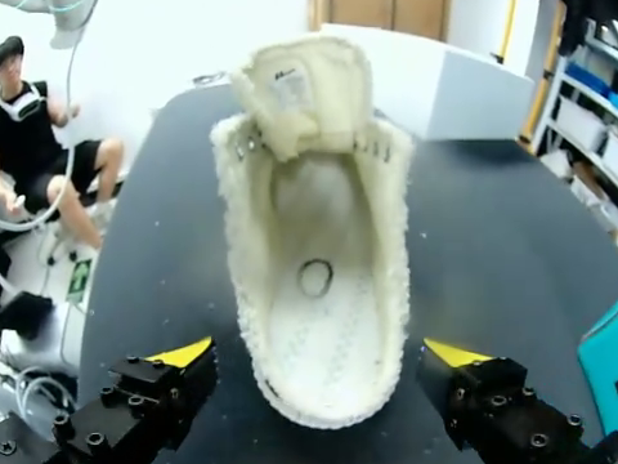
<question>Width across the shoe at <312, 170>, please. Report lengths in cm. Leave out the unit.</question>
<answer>7.9</answer>
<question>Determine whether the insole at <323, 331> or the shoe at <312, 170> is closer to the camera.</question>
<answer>insole</answer>
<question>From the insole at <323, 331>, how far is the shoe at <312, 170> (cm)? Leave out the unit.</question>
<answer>16.1</answer>
